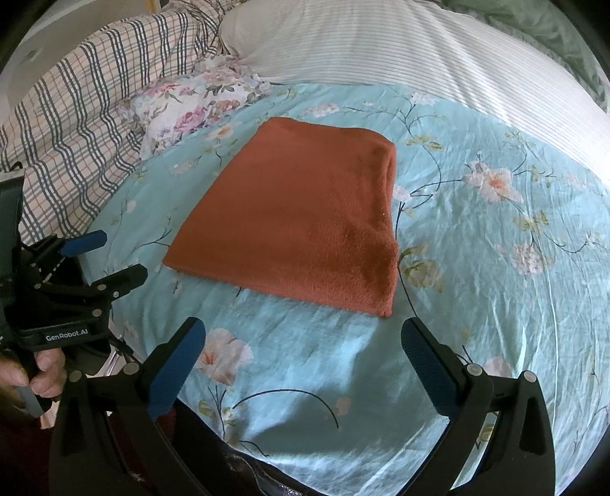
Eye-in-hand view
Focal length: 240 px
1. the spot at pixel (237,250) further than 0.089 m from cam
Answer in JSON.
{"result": true}
